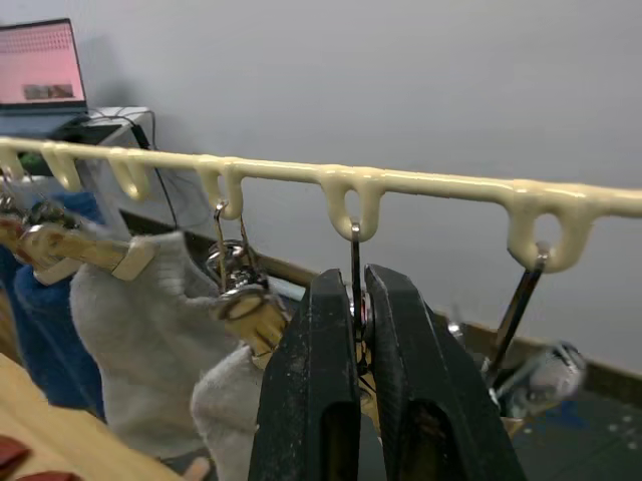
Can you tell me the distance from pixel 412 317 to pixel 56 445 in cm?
44.2

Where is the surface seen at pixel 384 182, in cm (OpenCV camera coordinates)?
(1.5, -1.4, 9.8)

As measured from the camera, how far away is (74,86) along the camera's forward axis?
1048mm

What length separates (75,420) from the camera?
0.389m

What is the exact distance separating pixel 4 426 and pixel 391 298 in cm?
48.9

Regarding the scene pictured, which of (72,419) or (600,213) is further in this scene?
(72,419)

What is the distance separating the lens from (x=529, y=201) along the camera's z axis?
8.7cm

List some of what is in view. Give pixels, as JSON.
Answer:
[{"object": "clip", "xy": [356, 301]}]

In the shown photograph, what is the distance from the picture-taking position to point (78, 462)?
357mm

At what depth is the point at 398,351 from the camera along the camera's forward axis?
0.068 meters

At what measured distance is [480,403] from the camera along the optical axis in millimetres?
62

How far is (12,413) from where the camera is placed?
1.316ft

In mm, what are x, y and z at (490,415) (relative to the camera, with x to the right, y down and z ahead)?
(26, 28, 61)

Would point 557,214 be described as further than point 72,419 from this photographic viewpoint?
No

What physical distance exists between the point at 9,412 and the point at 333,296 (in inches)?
19.22

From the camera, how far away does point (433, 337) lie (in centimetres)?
7.2
